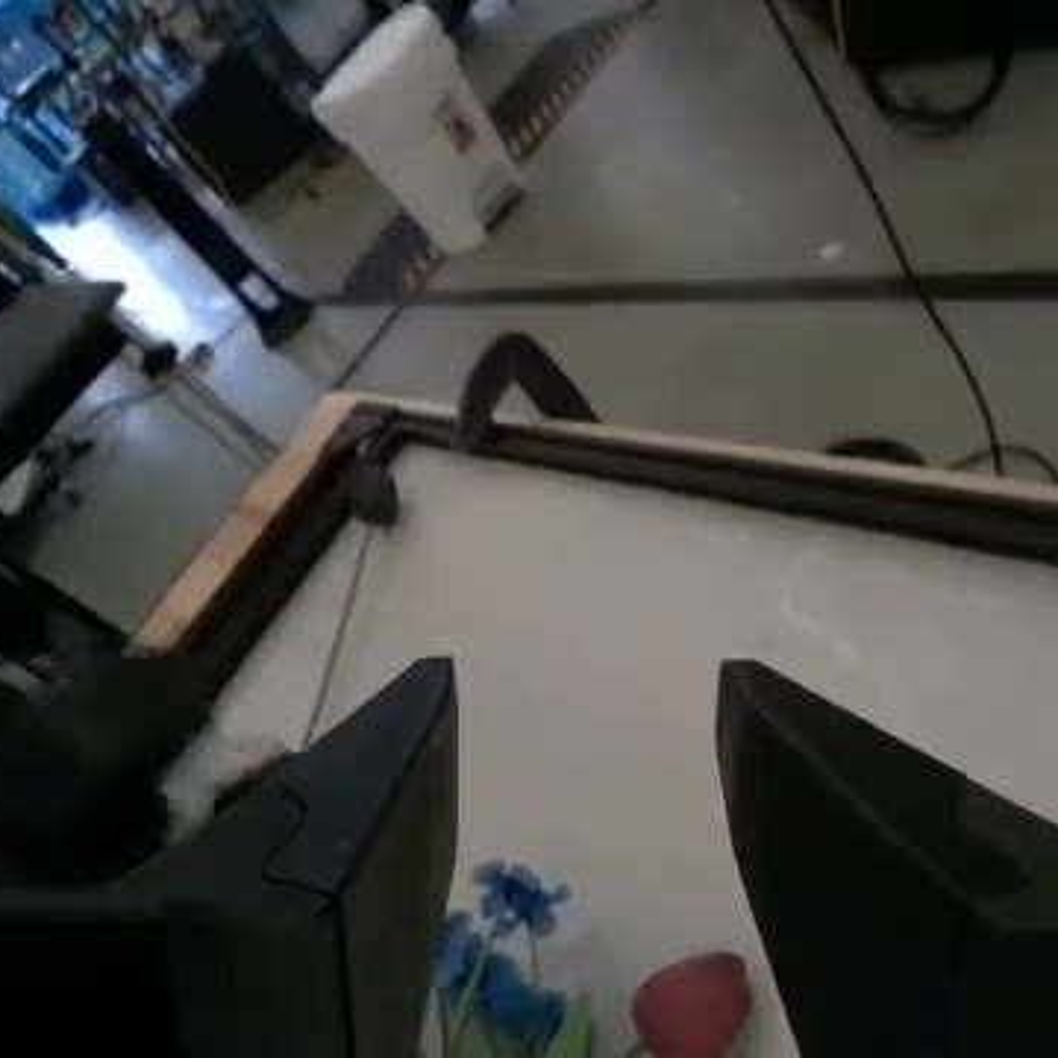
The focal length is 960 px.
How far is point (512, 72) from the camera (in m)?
4.016
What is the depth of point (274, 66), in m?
4.747
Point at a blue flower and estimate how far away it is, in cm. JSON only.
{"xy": [518, 906], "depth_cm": 41.1}
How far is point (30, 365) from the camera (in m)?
1.090
